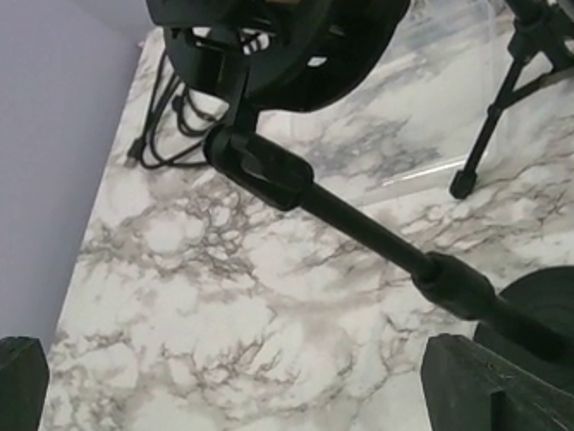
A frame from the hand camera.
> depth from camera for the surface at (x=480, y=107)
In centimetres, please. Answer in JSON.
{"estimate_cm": 52.9}
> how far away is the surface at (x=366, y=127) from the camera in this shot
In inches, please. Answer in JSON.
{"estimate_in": 23.9}
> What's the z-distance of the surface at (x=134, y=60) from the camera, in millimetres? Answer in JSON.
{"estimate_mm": 1073}
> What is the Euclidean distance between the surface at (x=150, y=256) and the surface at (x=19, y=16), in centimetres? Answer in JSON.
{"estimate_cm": 42.7}
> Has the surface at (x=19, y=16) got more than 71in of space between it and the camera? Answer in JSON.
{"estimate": false}
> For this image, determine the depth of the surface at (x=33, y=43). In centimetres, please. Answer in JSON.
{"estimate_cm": 95.1}
